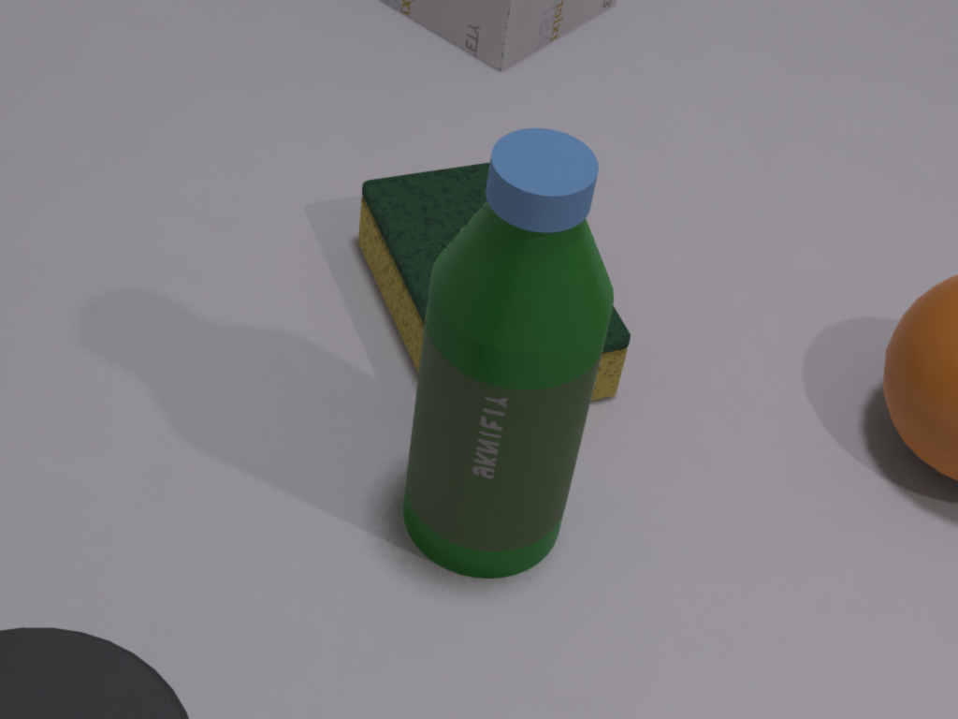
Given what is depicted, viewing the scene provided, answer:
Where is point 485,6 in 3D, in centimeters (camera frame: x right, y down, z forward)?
(0.3, -16.3, 70.5)

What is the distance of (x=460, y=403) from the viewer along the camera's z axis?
459mm

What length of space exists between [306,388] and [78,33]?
24.5cm

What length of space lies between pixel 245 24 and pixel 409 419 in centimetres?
25.8

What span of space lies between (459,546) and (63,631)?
171mm

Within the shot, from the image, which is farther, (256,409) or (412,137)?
(412,137)

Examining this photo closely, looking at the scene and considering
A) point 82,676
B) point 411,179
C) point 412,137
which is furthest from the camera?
point 412,137

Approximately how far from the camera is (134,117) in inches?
26.24

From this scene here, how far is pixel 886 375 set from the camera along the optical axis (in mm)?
557

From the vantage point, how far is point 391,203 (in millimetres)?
595

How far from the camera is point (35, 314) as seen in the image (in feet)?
1.89

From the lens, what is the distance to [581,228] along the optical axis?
1.422 ft

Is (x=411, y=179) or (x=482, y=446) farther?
(x=411, y=179)

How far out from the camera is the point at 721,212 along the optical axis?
0.67 m

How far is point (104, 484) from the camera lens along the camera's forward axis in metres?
0.52

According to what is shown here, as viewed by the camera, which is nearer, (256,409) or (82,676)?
(82,676)

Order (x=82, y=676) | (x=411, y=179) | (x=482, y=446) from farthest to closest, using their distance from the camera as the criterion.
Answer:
1. (x=411, y=179)
2. (x=482, y=446)
3. (x=82, y=676)

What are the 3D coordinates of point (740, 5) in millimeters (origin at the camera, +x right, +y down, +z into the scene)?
(134, -182, 786)

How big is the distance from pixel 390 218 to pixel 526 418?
157 mm

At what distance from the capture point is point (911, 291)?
25.30 inches

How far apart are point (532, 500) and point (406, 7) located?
0.34 metres

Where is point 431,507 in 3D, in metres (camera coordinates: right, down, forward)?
(-0.015, 0.048, 0.500)

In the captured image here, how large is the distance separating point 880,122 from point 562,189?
36.0cm
